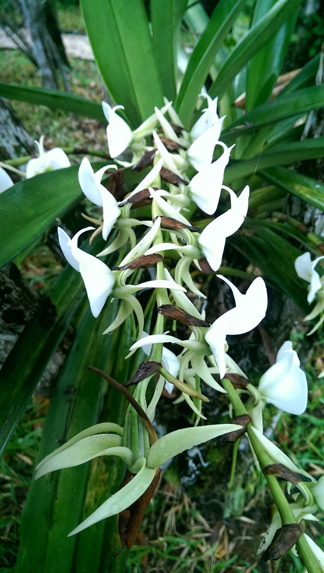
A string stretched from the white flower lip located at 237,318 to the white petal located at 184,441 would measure 6.5 centimeters.
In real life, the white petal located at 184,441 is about 4.4 centimeters long.
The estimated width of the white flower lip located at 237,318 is 3.2 centimeters.
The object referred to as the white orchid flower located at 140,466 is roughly 9.6 centimeters long.
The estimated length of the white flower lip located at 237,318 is 4.6 centimeters.
